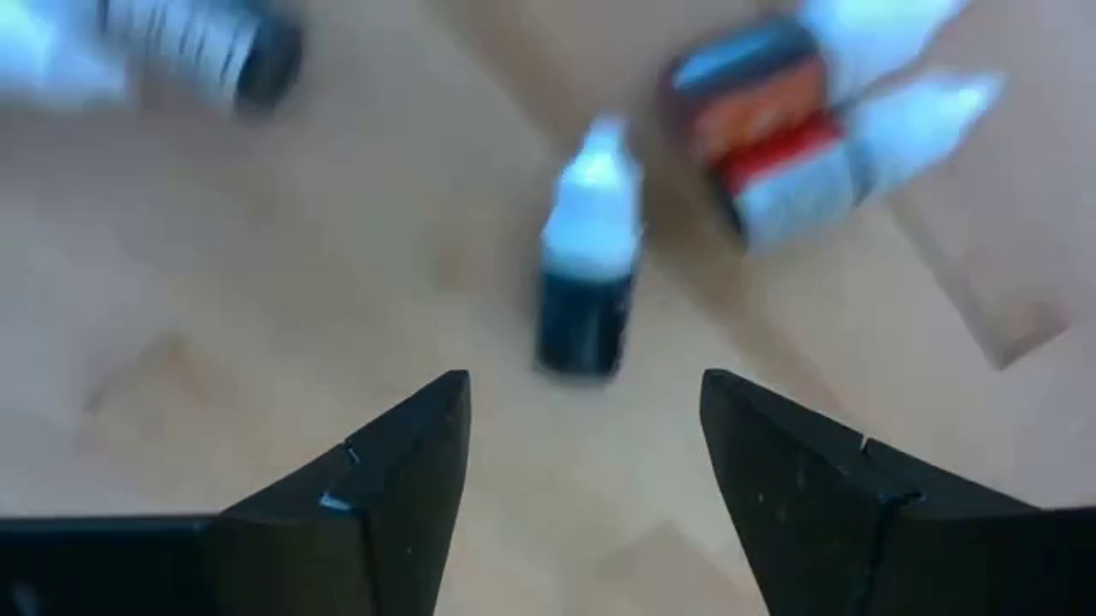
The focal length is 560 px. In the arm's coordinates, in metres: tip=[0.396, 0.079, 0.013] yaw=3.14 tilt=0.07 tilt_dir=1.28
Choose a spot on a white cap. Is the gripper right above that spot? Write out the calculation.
White cap: at (595, 219)
Where the gripper would land: (598, 383)
Error right in the picture ≈ -0.002 m
Error up in the picture ≈ 0.035 m
Picture right, in the arm's axes = (cos(yaw), sin(yaw)) = (cos(3.14), sin(3.14)) = (-1.000, 0.002)
Picture up, in the arm's axes = (-sin(yaw), cos(yaw)) = (-0.002, -1.000)
Move = error right * picture right + error up * picture up = -0.002 * (-1.000, 0.002) + 0.035 * (-0.002, -1.000) = (0.002, -0.035) m
Target = tip + move = (0.396, 0.079) + (0.002, -0.035) = (0.398, 0.044) m
Length of the move = sqrt(0.002^2 + (-0.035)^2) = 0.035 m
Lined up (within 0.02 m)? 0.035 >= 0.02, so no
